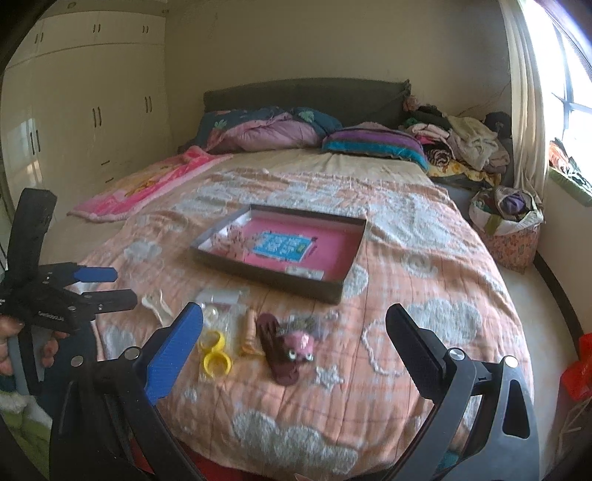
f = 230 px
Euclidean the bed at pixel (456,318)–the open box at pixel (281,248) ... 350 millimeters
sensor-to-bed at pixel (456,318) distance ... 277 millimeters
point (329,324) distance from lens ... 302 millimeters
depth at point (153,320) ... 308 millimeters
